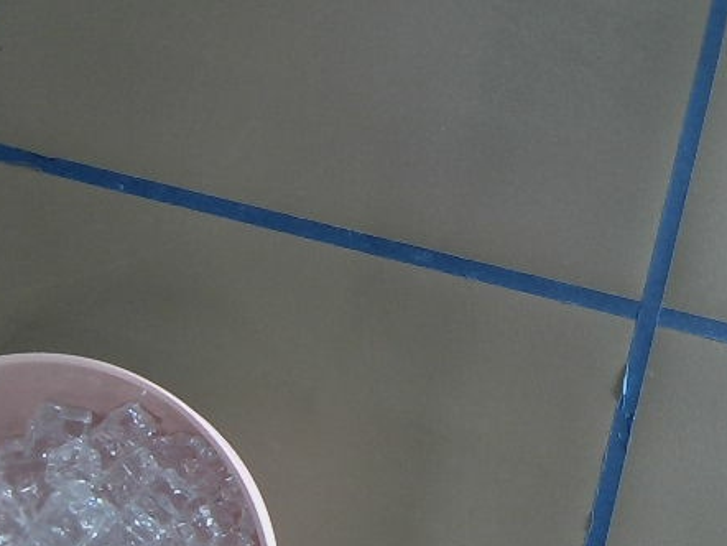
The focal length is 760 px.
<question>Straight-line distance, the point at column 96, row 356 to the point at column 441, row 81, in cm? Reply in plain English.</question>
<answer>The point at column 441, row 81 lies at a distance from the point at column 96, row 356 of about 23.7 cm.</answer>
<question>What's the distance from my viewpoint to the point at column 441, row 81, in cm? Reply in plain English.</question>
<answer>The distance from the camera to the point at column 441, row 81 is 41.9 cm.</answer>
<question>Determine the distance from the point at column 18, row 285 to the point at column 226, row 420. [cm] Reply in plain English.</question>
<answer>The 3D distance between the point at column 18, row 285 and the point at column 226, row 420 comes to 13.6 cm.</answer>
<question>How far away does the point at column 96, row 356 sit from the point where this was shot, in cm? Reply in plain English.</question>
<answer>Looking through the camera, the point at column 96, row 356 is about 41.5 cm away.</answer>
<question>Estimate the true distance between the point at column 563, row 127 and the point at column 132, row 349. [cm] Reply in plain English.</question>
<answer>The distance from the point at column 563, row 127 to the point at column 132, row 349 is 25.8 cm.</answer>
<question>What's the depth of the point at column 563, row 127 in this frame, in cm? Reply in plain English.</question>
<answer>The photo places the point at column 563, row 127 at a depth of 40.6 cm.</answer>
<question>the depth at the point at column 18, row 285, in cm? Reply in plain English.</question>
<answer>Seen from the camera, the point at column 18, row 285 lies at a depth of 42.7 cm.</answer>
